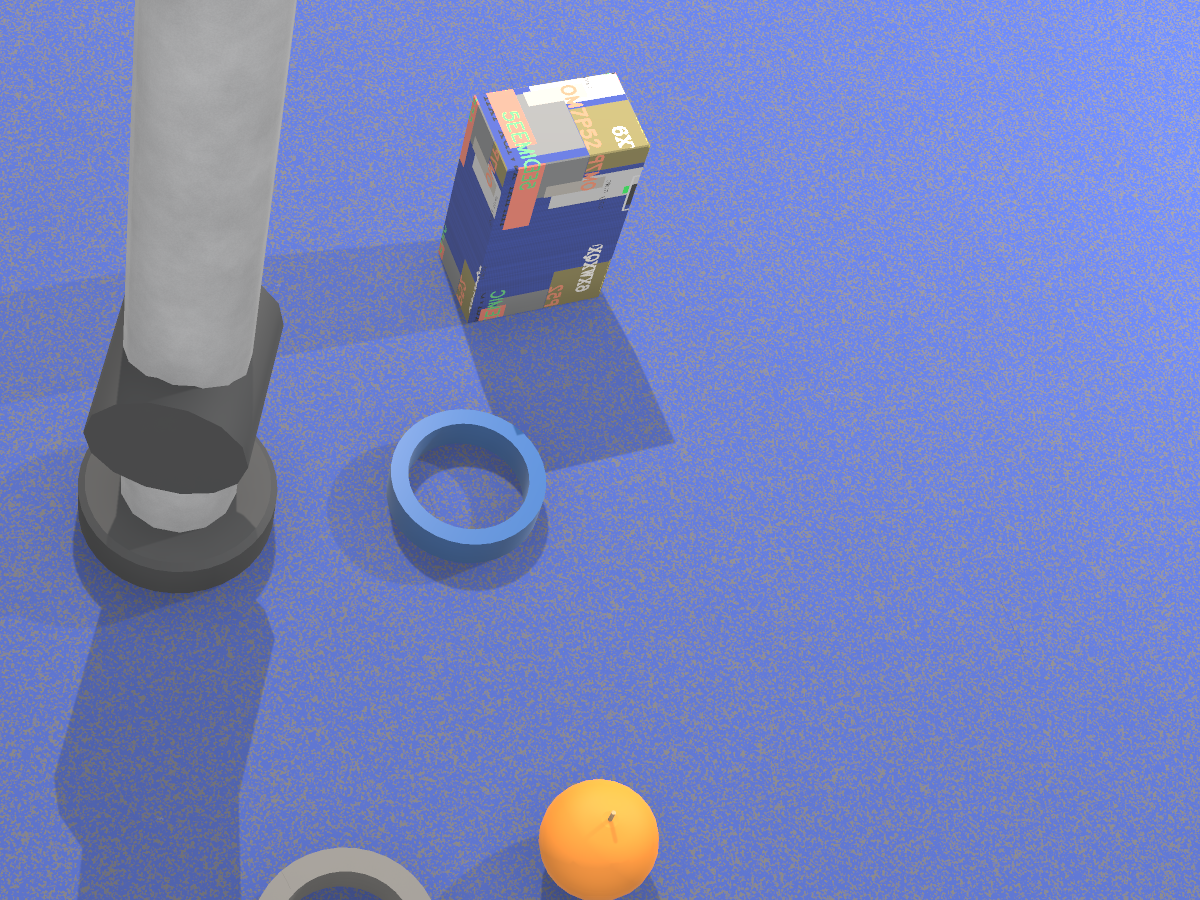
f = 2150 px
1. distance from camera to the box @ <541, 195>?
133cm
2. How far away from the viewer does point <1082, 439> sit?
148cm
3. camera to point <264, 436> distance pls
135cm
4. Measure how far point <264, 436> and the box @ <541, 195> are from each other.
23cm
5. How far does point <651, 136> lie from the point of view of this shot?
154cm
6. Estimate the camera's range to point <500, 315>.
143cm
7. Along the viewing direction, how far away is point <1191, 585>?
143cm
8. does point <126, 510> sit further than 280cm away from the lens
No
